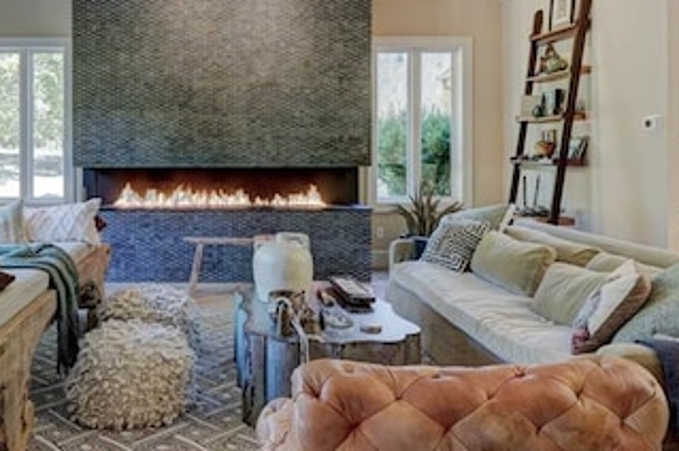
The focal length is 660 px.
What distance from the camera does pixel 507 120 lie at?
24.4 ft

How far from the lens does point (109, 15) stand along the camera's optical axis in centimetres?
584

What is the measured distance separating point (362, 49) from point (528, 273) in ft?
10.8

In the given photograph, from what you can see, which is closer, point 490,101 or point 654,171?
point 654,171

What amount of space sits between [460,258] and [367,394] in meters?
3.11

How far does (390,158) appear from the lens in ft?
24.2

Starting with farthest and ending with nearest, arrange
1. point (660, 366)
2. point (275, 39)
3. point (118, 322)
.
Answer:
point (275, 39), point (118, 322), point (660, 366)

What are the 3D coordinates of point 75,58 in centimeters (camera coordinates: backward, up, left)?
(-584, 159, 251)

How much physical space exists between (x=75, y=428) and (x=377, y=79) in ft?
17.4

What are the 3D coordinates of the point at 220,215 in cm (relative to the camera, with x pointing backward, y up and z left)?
(-616, 9, 114)

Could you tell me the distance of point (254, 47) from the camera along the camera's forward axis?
20.2 ft

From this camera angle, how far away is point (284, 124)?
20.8 ft

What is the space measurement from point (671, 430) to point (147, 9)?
5.22m

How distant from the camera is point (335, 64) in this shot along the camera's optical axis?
20.8ft

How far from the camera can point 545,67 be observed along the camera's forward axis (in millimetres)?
6344

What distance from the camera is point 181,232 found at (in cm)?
609

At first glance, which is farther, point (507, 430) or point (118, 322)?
point (118, 322)

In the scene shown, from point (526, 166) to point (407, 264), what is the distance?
2.64m

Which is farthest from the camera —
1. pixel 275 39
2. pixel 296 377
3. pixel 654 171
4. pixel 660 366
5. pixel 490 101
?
pixel 490 101

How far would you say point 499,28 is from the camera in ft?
24.2

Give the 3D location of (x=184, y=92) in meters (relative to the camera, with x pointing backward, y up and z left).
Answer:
(-6.10, 1.28, 1.49)

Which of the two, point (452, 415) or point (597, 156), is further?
point (597, 156)

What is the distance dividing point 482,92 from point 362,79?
168cm
